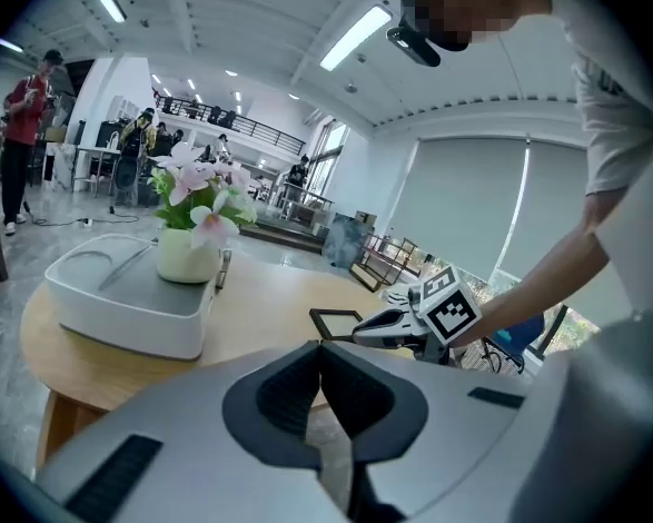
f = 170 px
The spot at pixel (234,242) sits 6.4 feet from the camera.
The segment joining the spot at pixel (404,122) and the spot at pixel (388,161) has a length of 2.5 feet.
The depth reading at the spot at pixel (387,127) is 8.6 feet.
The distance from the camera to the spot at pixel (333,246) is 8.9 feet.
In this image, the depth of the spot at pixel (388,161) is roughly 8.7 feet.
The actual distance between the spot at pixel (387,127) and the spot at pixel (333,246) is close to 8.4 feet.
